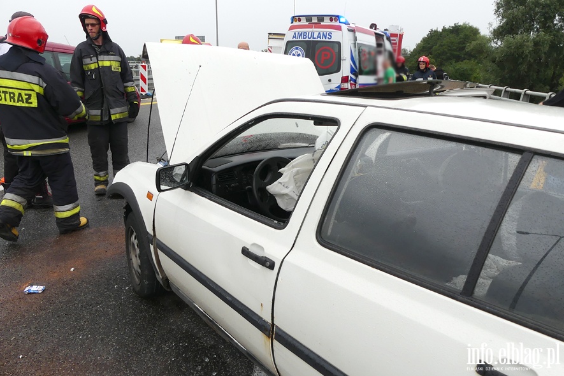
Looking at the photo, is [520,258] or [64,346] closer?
[520,258]

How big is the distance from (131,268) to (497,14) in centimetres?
2330

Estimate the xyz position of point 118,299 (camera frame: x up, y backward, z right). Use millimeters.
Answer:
(-791, -2806, -1165)

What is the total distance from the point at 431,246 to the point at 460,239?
3.6 inches

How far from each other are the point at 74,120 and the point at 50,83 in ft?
14.8

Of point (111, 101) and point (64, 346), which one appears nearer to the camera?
point (64, 346)

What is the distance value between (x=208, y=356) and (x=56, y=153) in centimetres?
249

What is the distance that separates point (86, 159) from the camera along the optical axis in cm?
621

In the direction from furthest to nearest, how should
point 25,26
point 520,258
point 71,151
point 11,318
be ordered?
point 71,151, point 25,26, point 11,318, point 520,258

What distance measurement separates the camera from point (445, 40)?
1158 cm

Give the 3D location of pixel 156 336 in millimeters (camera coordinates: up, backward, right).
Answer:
(-916, -2440, -776)

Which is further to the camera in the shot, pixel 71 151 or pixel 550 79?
pixel 550 79

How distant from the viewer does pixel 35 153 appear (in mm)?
3520

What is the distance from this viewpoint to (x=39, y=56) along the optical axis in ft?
11.6

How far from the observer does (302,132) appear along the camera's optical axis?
2667 mm

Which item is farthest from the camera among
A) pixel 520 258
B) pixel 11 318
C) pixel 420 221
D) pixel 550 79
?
pixel 550 79

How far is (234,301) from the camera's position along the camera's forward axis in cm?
176

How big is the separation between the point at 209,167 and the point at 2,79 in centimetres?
237

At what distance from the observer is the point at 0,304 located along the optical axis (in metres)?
2.73

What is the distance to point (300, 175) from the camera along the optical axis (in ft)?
6.66

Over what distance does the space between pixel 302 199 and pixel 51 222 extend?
353 centimetres

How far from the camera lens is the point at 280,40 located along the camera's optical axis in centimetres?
1821

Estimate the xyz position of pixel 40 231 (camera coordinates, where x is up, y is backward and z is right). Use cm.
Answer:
(-42, -386, -236)
